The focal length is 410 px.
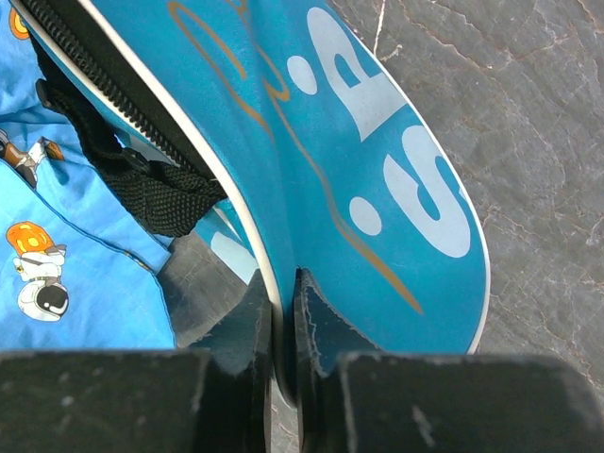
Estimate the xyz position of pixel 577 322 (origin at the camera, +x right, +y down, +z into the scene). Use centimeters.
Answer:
(22.3, 7.8, 33.5)

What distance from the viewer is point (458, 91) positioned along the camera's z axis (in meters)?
0.309

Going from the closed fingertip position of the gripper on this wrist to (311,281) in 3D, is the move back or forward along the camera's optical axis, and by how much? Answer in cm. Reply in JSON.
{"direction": "back", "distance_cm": 2.5}

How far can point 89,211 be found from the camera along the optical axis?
282mm

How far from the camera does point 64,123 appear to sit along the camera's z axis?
0.975ft

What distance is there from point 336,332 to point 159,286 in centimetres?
24.7

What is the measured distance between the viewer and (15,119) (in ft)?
0.940

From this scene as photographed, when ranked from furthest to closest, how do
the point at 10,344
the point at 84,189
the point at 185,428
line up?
the point at 10,344 → the point at 84,189 → the point at 185,428

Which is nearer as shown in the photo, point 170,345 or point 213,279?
point 170,345

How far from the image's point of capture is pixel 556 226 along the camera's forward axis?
324 mm

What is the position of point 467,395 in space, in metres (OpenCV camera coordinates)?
(0.013, 0.013, 0.032)

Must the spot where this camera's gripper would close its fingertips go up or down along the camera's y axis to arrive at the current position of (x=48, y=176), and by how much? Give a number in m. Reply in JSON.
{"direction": "up", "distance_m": 0.052}

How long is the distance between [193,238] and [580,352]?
32.8 centimetres

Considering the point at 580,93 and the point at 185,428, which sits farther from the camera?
the point at 580,93

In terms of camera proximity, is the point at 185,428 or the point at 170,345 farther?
the point at 170,345

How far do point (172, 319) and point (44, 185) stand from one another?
13.7 centimetres

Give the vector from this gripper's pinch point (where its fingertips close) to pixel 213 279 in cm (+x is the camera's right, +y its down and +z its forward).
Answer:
(-6.4, 2.5, 17.4)

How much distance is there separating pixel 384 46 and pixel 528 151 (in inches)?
5.34

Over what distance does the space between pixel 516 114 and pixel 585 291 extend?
0.152 meters

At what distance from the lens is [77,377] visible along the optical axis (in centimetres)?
3.2

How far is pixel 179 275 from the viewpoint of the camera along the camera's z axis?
0.323 metres

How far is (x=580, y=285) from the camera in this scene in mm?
331

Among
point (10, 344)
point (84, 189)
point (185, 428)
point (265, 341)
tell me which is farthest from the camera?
point (10, 344)

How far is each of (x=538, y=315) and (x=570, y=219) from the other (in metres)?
0.081

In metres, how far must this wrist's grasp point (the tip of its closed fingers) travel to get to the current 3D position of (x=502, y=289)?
0.248

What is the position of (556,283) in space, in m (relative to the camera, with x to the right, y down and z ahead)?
(0.203, 0.046, 0.330)

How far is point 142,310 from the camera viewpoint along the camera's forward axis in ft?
1.027
